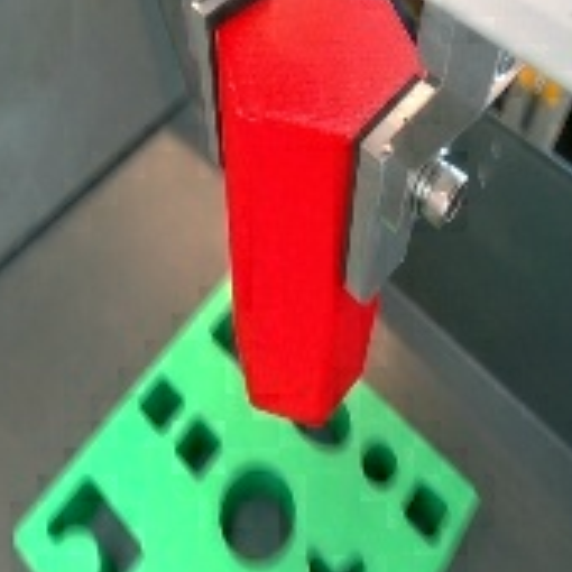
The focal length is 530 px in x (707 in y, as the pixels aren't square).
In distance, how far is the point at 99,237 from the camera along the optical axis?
1.700 ft

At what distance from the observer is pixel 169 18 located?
56.5 cm

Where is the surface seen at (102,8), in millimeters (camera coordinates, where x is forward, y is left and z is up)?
(532, 186, 211)

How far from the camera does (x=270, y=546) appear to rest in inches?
15.37

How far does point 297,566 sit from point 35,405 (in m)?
0.250

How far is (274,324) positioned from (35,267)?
0.426 metres

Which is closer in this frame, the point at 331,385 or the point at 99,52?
the point at 331,385

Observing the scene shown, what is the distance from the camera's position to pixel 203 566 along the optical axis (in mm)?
341

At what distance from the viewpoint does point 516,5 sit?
7.6 cm

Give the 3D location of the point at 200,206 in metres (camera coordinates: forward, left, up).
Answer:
(0.540, 0.088, 0.061)

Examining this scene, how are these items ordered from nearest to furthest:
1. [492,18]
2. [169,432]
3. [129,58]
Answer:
[492,18] < [169,432] < [129,58]

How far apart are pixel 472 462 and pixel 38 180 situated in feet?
1.471

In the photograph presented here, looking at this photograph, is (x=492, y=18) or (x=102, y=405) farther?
(x=102, y=405)

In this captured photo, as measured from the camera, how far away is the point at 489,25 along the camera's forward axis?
0.080 m

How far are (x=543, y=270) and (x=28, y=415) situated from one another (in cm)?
41.6

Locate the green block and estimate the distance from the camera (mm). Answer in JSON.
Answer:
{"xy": [254, 523], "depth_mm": 397}

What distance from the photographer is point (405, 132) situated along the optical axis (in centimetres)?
10.9

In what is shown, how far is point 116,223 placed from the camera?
52.7 cm
